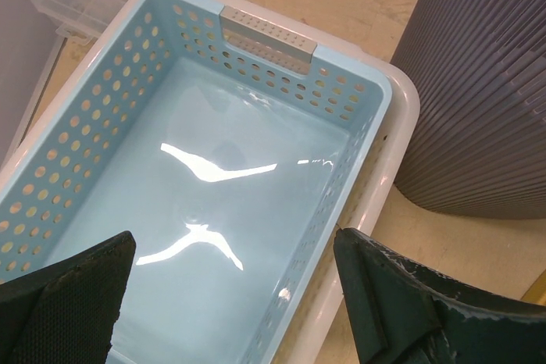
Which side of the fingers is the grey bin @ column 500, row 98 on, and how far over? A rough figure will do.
14 centimetres right, roughly.
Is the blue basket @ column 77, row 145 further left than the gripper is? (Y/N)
Y
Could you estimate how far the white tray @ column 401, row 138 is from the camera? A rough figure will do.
25 centimetres, roughly.
